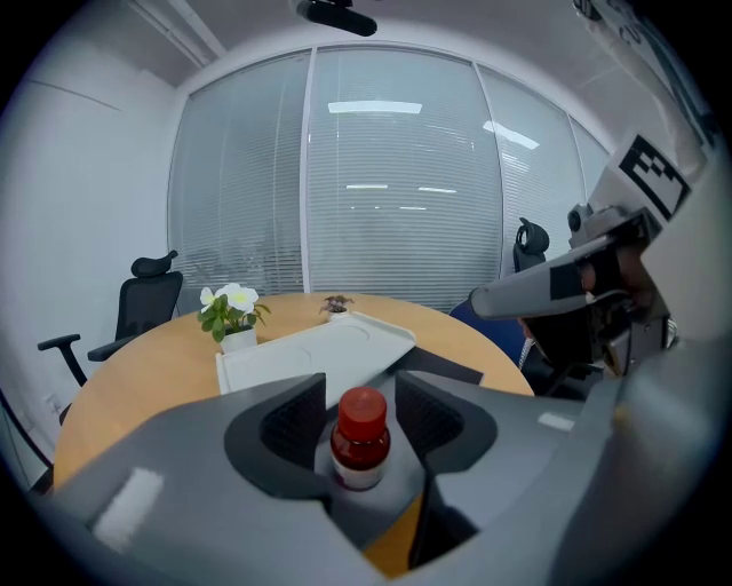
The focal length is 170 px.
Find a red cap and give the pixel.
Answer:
[363,410]

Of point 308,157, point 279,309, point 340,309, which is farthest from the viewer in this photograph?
point 308,157

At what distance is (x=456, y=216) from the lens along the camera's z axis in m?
0.821

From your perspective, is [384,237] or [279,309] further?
[384,237]

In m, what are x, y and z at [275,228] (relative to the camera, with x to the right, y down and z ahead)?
(-0.471, -0.337, 0.821)

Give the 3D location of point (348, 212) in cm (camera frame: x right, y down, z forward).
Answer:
(-8.1, -39.9, 81.4)

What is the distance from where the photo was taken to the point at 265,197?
782 millimetres

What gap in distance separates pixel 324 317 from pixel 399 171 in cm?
79.9

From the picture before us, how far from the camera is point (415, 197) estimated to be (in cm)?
80.0

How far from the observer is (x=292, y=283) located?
2.914 ft

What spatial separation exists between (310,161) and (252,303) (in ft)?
2.763

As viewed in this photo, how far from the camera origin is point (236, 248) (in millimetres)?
839

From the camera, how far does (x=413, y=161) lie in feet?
2.479

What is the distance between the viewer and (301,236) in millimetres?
803

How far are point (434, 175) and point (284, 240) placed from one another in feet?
2.822

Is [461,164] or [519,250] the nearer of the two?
[519,250]

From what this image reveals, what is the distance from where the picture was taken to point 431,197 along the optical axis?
31.48 inches

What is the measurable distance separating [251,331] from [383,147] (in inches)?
38.97
